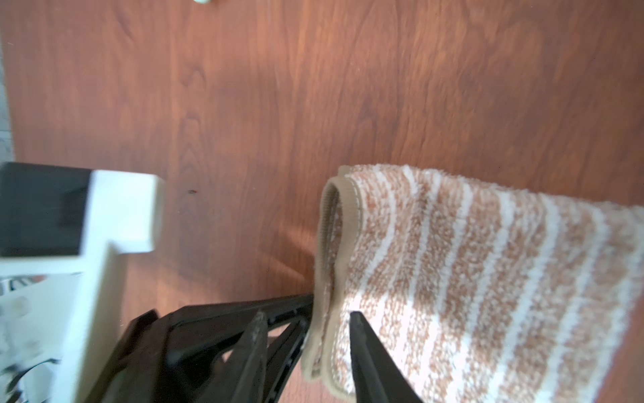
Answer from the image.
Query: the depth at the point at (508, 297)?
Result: It's about 9.8 cm away.
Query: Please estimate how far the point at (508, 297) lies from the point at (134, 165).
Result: About 30.1 cm apart.
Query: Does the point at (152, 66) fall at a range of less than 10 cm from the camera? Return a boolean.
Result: False
